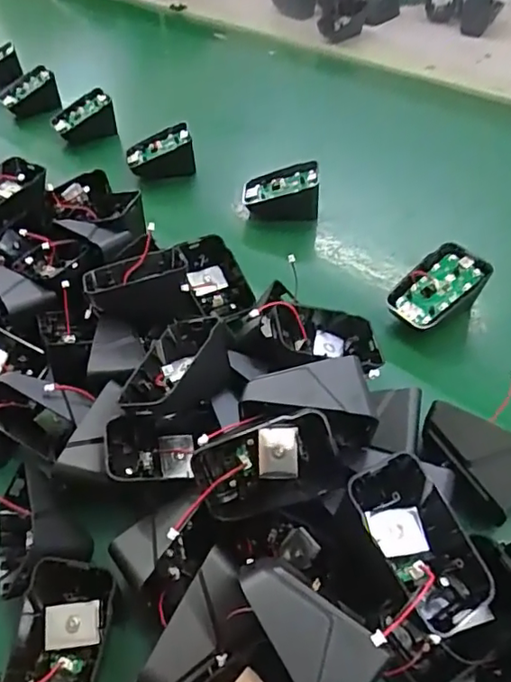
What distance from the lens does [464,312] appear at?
0.419 metres

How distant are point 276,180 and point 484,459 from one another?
1.042 feet

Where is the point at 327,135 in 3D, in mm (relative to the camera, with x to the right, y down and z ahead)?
(98, -279, 771)

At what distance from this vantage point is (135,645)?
27.8cm

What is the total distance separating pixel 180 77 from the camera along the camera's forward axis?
38.88 inches

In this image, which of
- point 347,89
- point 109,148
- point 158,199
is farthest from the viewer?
point 347,89

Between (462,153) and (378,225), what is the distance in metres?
0.160

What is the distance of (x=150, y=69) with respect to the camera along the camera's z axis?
969mm

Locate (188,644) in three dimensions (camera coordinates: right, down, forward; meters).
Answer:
(-0.030, 0.135, 0.245)

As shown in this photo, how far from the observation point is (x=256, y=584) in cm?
22.8

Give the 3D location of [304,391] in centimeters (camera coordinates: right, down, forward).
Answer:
(2.4, 2.5, 27.8)

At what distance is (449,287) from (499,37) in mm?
574

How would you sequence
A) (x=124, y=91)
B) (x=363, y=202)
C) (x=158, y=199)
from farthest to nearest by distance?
(x=124, y=91)
(x=363, y=202)
(x=158, y=199)

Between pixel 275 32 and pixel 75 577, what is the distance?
0.907m

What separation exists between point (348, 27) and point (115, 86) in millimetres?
447

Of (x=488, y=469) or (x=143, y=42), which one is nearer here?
(x=488, y=469)

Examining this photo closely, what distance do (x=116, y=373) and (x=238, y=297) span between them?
111 millimetres

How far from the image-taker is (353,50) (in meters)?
0.799

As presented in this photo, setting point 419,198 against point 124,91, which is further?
point 124,91

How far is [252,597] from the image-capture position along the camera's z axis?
22.7 cm

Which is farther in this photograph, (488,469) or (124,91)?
(124,91)

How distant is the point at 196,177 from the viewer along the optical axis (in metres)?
0.561

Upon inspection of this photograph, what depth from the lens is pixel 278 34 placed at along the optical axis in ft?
3.034
